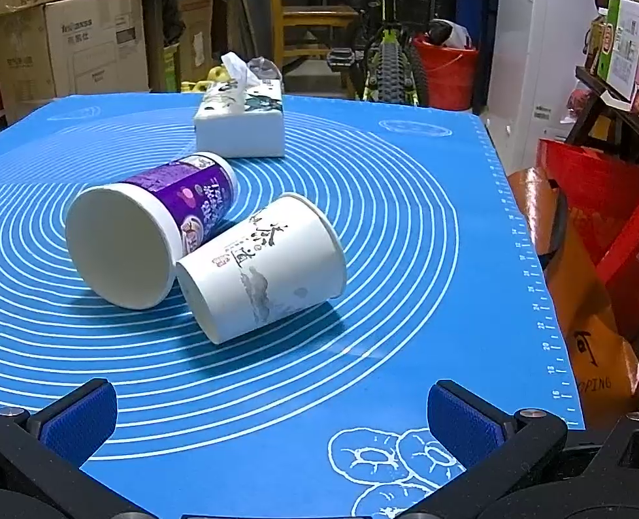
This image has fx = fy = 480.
The camera's distance to point (122, 105) comes out to sixty-seven centimetres.
Between point (430, 166) and point (620, 17), the one lying at greater depth is point (620, 17).
Between point (216, 341) and point (388, 209), the object deeper in the scene is point (388, 209).
The estimated distance from point (620, 17) to point (388, 209) is ninety-one centimetres.
The camera is separated from point (498, 481) by seven centimetres.
